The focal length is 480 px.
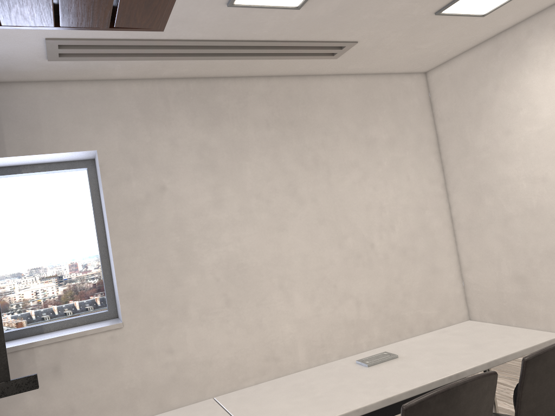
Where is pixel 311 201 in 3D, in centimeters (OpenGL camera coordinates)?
(34, 7, -468)

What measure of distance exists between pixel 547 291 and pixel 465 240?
39.8 inches

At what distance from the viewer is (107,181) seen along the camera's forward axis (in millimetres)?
3950

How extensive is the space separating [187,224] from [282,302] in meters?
1.14

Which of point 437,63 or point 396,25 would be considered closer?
point 396,25

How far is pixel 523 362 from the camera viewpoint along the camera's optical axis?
1585 mm

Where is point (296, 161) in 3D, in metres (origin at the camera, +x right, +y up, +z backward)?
(0.18, 0.45, -4.65)

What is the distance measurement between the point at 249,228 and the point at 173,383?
4.80ft

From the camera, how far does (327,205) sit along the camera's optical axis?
4744mm

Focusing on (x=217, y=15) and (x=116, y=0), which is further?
(x=217, y=15)

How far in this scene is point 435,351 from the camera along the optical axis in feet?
7.39

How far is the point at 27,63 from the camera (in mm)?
3455

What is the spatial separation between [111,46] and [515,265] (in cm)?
408

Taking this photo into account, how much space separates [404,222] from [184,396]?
109 inches

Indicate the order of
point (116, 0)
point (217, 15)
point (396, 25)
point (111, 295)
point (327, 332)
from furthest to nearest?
point (327, 332) > point (111, 295) > point (396, 25) > point (217, 15) > point (116, 0)

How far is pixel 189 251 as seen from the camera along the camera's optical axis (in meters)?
4.16

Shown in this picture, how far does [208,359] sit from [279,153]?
1.98m

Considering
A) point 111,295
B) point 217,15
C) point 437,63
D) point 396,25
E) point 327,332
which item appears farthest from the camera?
point 437,63

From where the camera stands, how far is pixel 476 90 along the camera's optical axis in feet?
15.8

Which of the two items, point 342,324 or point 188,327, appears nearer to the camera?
point 188,327

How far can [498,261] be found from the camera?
15.9ft

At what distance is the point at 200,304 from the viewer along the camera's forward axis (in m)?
4.15

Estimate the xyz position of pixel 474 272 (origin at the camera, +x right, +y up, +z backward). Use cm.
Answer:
(211, -69, -515)
